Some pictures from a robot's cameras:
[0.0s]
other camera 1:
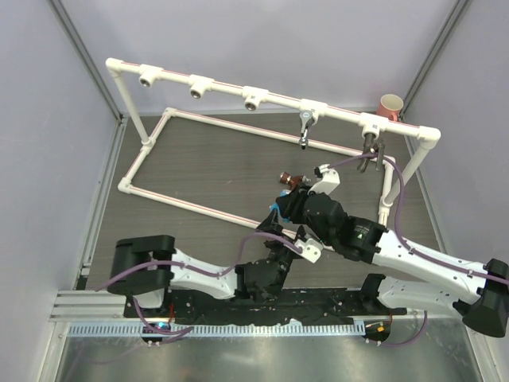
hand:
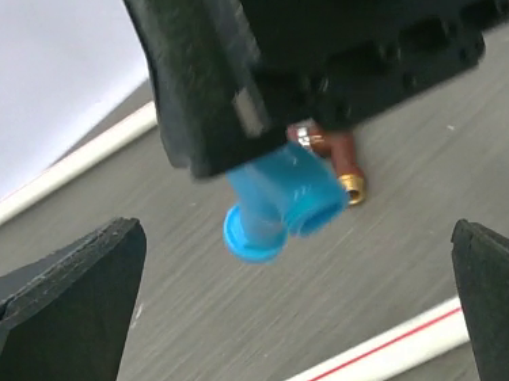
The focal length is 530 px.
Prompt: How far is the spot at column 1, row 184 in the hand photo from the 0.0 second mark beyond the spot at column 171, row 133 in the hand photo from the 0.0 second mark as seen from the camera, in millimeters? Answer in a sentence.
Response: Depth difference is 590 mm.

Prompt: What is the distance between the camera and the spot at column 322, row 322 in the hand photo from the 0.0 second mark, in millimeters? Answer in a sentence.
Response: It's 371 mm away.

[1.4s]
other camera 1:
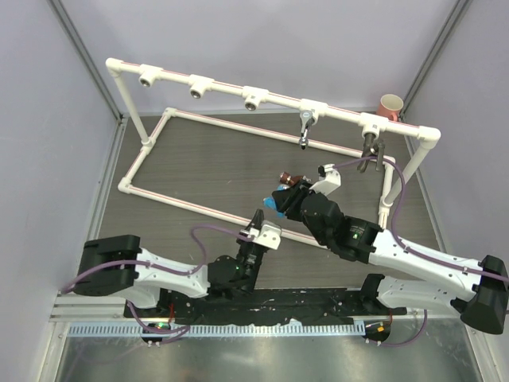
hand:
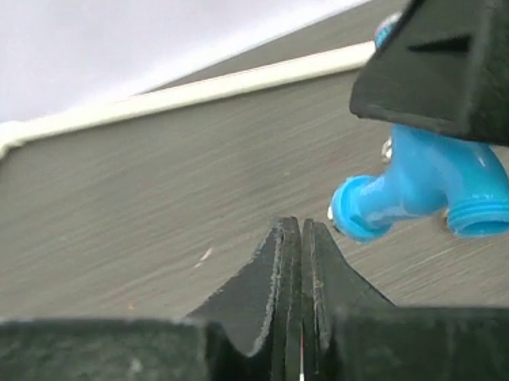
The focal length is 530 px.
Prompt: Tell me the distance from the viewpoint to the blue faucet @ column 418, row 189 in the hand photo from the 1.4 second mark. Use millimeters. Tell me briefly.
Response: About 161 mm from the camera.

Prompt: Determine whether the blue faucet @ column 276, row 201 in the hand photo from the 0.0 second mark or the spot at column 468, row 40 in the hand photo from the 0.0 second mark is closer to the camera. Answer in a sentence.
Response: That's the spot at column 468, row 40 in the hand photo from the 0.0 second mark.

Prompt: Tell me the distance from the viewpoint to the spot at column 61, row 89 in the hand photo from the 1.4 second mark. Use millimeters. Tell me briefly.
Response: Estimated at 756 mm.

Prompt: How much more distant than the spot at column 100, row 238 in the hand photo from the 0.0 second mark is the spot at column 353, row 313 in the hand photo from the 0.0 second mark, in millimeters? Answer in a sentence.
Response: It's 228 mm deeper.

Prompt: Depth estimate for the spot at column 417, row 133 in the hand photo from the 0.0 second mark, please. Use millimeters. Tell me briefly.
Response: About 413 mm.

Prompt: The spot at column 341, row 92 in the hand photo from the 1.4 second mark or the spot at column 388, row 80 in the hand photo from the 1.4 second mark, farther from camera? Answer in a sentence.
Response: The spot at column 341, row 92 in the hand photo from the 1.4 second mark is deeper.

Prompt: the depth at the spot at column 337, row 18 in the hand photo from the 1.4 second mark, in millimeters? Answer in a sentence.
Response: The spot at column 337, row 18 in the hand photo from the 1.4 second mark sits about 696 mm away.

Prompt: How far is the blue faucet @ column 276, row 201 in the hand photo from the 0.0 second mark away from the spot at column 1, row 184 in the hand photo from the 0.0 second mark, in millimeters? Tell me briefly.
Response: About 700 mm apart.

